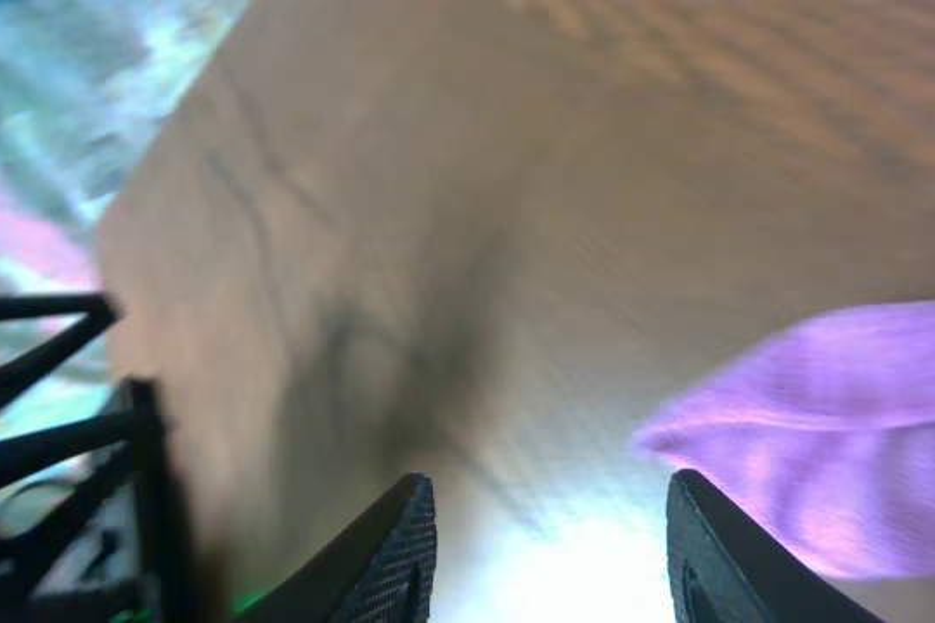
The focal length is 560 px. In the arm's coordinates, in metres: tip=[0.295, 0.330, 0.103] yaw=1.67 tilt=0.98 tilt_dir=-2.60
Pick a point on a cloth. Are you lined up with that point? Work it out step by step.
Cloth: pixel (892, 433)
Spot straight below the gripper: (732, 538)
Offset right in the picture ≈ 0.051 m
Offset up in the picture ≈ 0.028 m
Picture right, in the arm's axes = (cos(yaw), sin(yaw)) = (cos(1.67), sin(1.67)) = (-0.099, 0.995)
Picture up, in the arm's axes = (-sin(yaw), cos(yaw)) = (-0.995, -0.099)
Move = offset right × picture right + offset up × picture up = 0.051 × (-0.099, 0.995) + 0.028 × (-0.995, -0.099) = (-0.033, 0.048) m
New position = tip + move = (0.295, 0.330) + (-0.033, 0.048) = (0.262, 0.378) m
Distance to move = √((-0.033)² + 0.048²) = 0.058 m
Lined up (within 0.02 m)? 0.058 ≥ 0.02, so no
